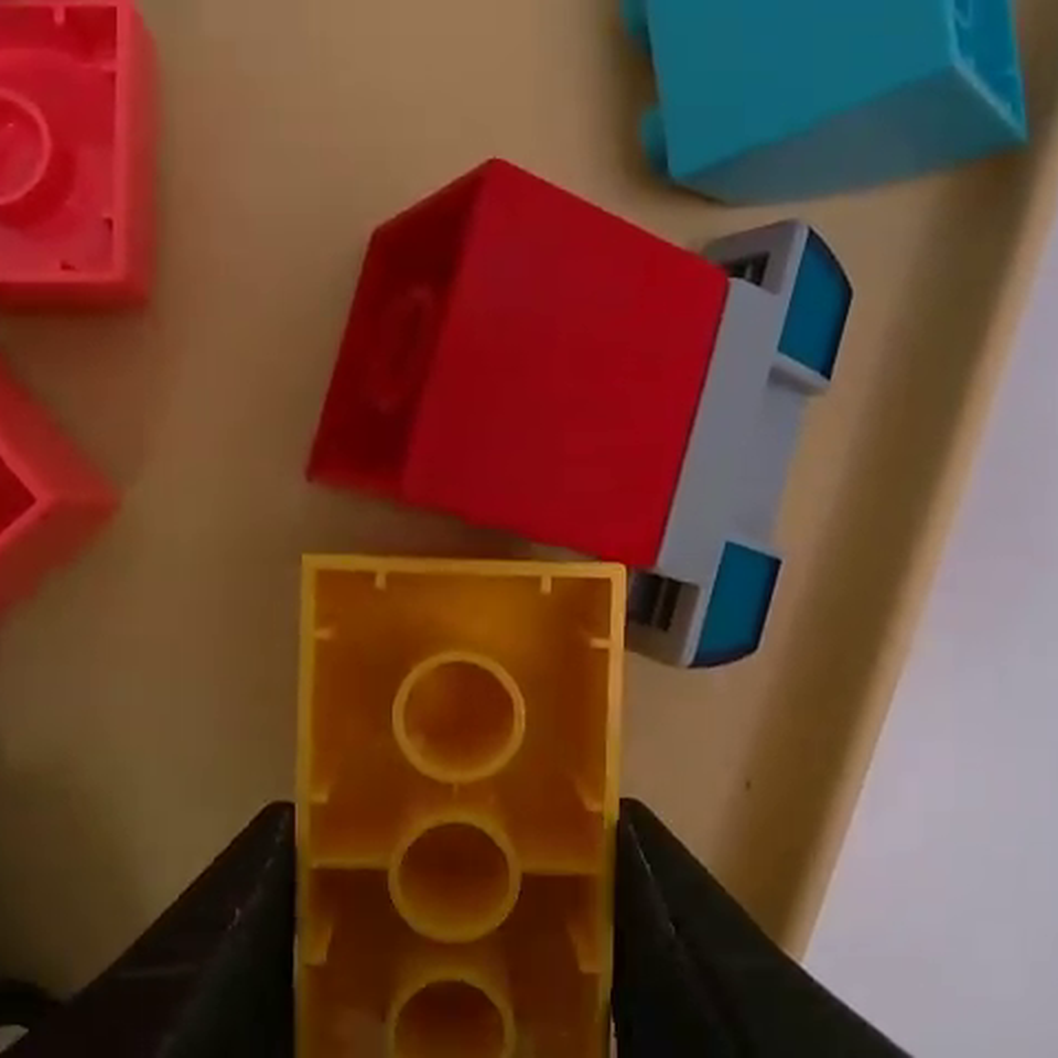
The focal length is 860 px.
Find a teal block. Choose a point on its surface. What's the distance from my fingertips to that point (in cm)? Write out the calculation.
Where the fingertips would meet: pixel (448, 849), depth ≈ 9.5 cm
Teal block: pixel (834, 100), depth ≈ 8.6 cm
Forward = object depth − fingertip depth = 8.6 − 9.5 = -0.9 cm
Right of the fingertips ≈ 3.9 cm
Down from the fingertips ≈ -7.9 cm
Total distance = √(forward² + right² + down²) = √((-0.9)² + 3.9² + (-7.9)²) = 8.9 cm
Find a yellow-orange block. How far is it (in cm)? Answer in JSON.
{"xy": [459, 629], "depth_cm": 9.0}
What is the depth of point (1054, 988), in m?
0.111
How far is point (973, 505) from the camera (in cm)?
11.0
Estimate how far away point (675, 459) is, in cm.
8.8
